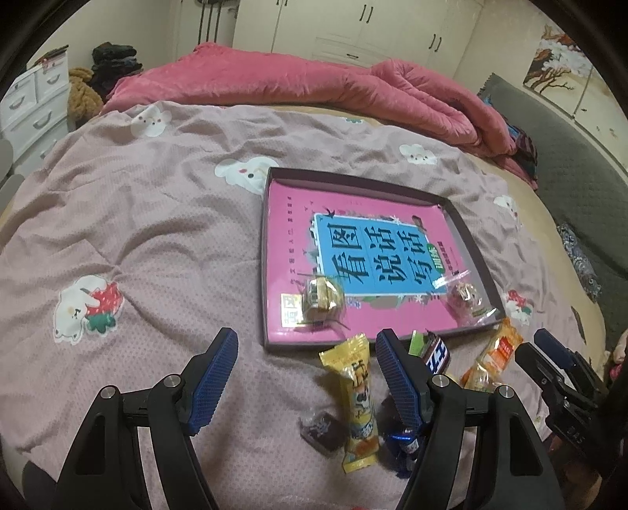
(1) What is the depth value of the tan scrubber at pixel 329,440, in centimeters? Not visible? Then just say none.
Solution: none
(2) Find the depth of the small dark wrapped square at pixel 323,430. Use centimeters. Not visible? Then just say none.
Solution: ~15.2 centimetres.
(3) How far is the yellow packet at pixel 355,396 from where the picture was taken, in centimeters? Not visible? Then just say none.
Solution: ~15.3 centimetres.
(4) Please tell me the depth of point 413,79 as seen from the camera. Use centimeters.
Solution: ~70.0 centimetres.
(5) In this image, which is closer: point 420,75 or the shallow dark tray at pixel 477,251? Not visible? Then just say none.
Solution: The shallow dark tray at pixel 477,251.
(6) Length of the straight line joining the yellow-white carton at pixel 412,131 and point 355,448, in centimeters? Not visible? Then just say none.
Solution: none
